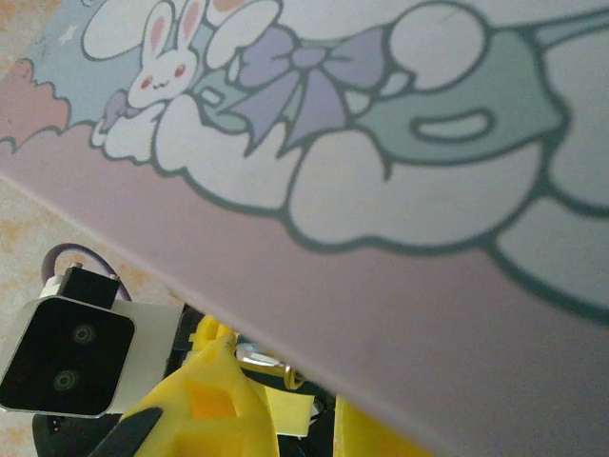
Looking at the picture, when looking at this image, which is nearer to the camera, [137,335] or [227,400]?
[227,400]

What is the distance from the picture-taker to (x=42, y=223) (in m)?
0.558

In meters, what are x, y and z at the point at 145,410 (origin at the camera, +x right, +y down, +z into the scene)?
(-0.029, 0.032, 0.065)

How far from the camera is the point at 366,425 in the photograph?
0.058 metres

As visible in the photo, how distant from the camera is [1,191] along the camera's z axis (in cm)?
53.0

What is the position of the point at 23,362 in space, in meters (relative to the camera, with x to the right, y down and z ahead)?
(-0.108, 0.052, 0.140)

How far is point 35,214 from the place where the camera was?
0.553 metres

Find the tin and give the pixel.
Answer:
[400, 190]

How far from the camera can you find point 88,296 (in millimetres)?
161

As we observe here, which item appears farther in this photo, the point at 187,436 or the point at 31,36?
the point at 31,36

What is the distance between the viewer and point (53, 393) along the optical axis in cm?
14.4

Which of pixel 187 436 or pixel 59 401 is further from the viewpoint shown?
pixel 59 401

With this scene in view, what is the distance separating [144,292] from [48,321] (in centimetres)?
53.4

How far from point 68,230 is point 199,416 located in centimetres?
61.9

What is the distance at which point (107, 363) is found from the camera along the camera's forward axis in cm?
15.7

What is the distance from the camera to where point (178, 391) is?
0.233ft

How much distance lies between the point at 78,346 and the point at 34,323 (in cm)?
1.8

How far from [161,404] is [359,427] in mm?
36
